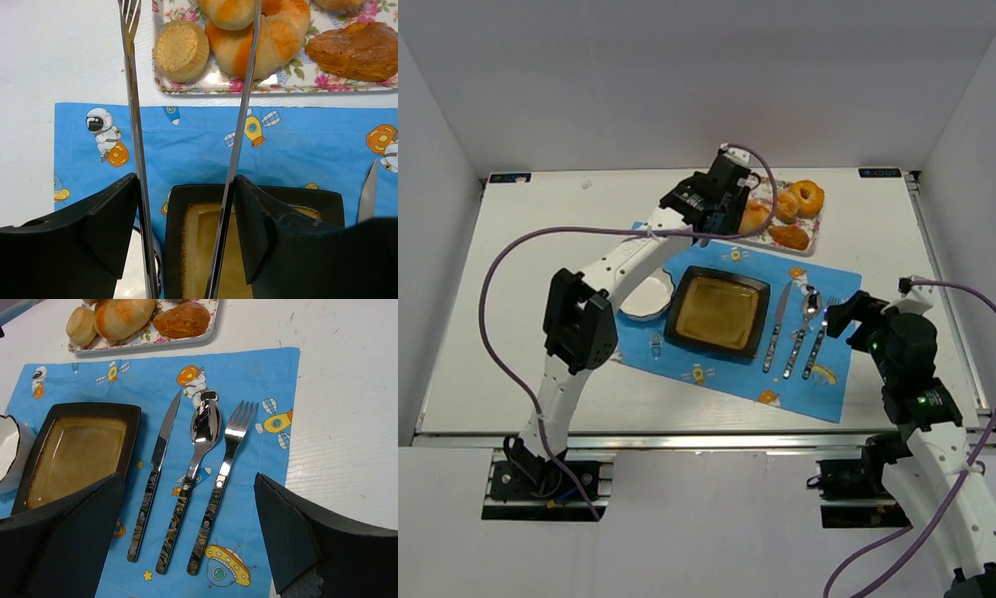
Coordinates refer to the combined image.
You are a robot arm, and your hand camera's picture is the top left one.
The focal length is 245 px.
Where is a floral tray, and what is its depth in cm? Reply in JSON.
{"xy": [267, 85], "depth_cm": 28.7}
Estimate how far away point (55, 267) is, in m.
0.06
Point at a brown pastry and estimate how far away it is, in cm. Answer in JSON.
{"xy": [357, 49], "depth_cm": 25.3}
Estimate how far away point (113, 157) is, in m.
0.32
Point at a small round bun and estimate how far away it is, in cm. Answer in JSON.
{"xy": [182, 49], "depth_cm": 26.1}
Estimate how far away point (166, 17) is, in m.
0.30
